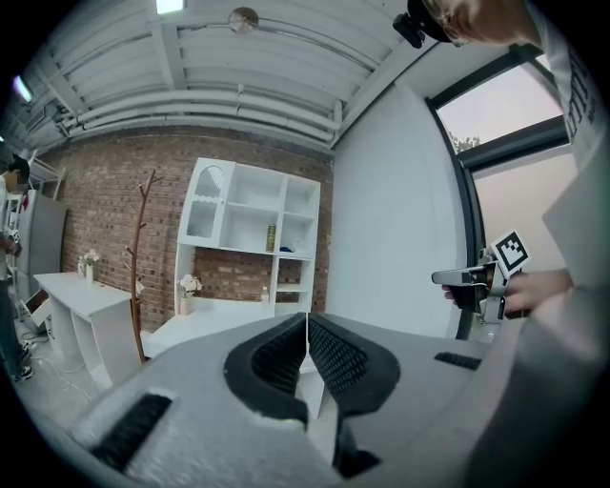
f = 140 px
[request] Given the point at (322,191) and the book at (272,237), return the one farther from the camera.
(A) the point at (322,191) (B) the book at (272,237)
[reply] (A) the point at (322,191)
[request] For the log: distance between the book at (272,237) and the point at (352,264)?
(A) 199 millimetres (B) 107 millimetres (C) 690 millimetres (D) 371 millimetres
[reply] (C) 690 millimetres
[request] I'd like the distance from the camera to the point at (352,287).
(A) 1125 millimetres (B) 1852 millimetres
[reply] (A) 1125 millimetres
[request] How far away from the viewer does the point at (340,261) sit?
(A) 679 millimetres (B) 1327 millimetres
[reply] (B) 1327 millimetres
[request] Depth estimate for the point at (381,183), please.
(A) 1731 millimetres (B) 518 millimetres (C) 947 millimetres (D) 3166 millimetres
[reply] (C) 947 millimetres
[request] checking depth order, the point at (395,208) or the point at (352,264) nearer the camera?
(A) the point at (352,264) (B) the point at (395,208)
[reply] (B) the point at (395,208)
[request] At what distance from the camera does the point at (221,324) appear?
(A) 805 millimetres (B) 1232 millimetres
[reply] (A) 805 millimetres
